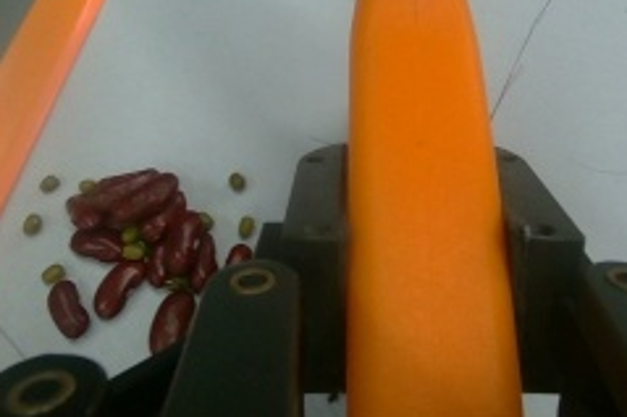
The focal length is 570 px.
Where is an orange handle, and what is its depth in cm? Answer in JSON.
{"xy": [436, 402], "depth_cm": 7.0}
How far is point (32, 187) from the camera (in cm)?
15.4
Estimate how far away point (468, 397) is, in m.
0.070
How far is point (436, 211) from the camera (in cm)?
8.4
